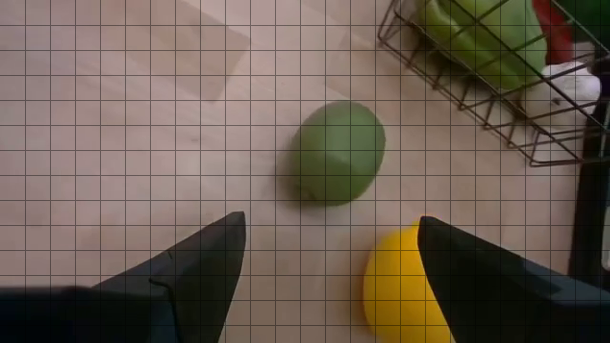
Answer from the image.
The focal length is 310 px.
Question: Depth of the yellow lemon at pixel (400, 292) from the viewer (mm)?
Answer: approx. 158mm

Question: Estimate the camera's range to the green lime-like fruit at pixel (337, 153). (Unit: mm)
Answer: approx. 157mm

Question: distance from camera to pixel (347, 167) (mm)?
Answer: approx. 155mm

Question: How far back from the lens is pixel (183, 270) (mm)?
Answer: approx. 64mm

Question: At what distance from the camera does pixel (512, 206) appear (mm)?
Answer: approx. 239mm

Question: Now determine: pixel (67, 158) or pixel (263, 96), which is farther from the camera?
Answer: pixel (263, 96)

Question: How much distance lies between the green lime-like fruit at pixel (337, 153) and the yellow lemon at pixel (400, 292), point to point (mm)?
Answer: approx. 78mm

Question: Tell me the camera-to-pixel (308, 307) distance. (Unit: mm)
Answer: approx. 179mm

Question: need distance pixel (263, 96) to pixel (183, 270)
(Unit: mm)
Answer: approx. 147mm

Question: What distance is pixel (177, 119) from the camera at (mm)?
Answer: approx. 175mm

